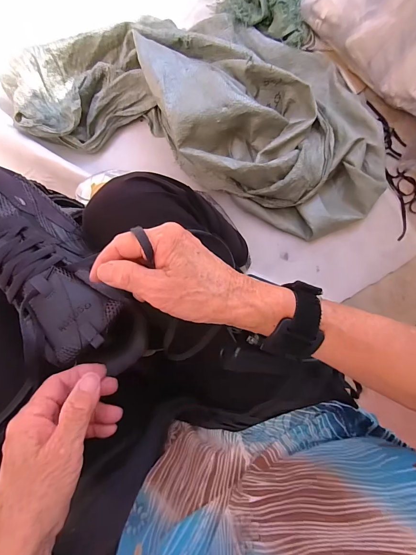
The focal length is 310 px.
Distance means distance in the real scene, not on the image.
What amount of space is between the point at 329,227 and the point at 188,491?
0.654 m

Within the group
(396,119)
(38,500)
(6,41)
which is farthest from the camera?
(396,119)

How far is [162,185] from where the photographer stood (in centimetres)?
32.7

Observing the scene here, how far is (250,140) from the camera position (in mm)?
684

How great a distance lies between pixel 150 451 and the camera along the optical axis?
13.65 inches

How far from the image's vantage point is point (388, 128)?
0.815 m

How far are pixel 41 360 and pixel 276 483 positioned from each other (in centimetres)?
22.2

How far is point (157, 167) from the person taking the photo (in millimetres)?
737

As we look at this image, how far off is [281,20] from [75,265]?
81.8cm

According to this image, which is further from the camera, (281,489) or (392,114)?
(392,114)

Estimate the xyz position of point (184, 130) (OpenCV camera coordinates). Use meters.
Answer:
(-0.049, -0.301, 0.611)

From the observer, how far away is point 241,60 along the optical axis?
26.66 inches

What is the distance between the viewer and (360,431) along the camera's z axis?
1.086ft

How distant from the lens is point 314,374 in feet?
1.073

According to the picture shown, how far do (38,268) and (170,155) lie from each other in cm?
55.2

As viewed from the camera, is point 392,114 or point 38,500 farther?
point 392,114

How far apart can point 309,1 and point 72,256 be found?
85.7cm

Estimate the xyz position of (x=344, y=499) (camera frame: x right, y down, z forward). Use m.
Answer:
(0.099, 0.160, 0.240)

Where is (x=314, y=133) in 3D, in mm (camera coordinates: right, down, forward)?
(244, -331, 700)

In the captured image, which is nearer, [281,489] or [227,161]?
[281,489]

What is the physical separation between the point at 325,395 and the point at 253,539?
141mm

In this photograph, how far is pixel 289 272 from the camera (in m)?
0.747

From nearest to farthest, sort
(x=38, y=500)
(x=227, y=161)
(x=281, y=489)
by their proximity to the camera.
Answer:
(x=38, y=500) → (x=281, y=489) → (x=227, y=161)
